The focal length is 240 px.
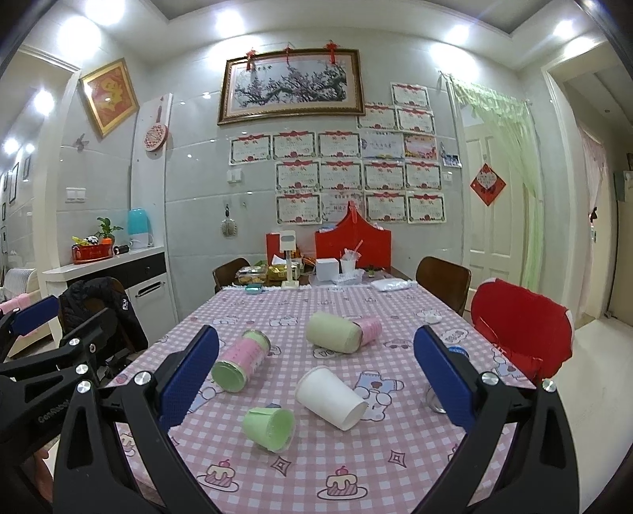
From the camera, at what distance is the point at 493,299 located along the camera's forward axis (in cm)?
63.3

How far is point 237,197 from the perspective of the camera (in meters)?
1.441

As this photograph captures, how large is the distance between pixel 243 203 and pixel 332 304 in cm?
96.3

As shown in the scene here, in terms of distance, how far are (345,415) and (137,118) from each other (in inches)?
87.28

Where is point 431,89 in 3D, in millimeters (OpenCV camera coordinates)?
(821, -1197, 1268)

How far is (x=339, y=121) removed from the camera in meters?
1.345

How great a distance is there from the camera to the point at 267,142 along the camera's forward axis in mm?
1380

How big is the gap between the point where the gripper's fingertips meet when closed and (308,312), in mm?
613

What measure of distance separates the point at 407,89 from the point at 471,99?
522 millimetres

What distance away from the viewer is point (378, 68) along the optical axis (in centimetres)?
125.9

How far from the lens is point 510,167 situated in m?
1.556

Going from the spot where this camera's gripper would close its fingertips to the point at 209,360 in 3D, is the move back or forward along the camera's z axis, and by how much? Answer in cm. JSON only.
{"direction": "back", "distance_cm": 3.2}

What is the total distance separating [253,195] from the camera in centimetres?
143.7

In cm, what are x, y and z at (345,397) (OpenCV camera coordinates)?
(4.0, 18.0, 28.0)

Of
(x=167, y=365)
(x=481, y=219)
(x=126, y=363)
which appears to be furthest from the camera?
(x=481, y=219)

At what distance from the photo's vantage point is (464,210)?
4.624 feet

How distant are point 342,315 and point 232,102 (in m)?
1.501

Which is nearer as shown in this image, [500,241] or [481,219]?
[500,241]

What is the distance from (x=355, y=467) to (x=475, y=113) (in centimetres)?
200.7

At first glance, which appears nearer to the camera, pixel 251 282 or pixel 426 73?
pixel 251 282

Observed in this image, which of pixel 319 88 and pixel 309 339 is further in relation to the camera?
pixel 319 88

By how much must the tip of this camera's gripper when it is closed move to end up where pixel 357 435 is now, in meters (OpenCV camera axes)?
(0.056, 0.202, 0.136)

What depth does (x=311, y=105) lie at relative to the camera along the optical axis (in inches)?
52.00

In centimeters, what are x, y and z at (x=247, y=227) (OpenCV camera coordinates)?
(-41.7, -19.7, 146.9)

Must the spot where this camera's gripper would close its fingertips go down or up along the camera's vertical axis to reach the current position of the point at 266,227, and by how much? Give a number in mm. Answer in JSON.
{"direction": "up", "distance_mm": 226}

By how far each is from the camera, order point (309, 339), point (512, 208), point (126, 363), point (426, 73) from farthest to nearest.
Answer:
point (512, 208) → point (426, 73) → point (126, 363) → point (309, 339)

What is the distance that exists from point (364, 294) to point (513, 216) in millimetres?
1852
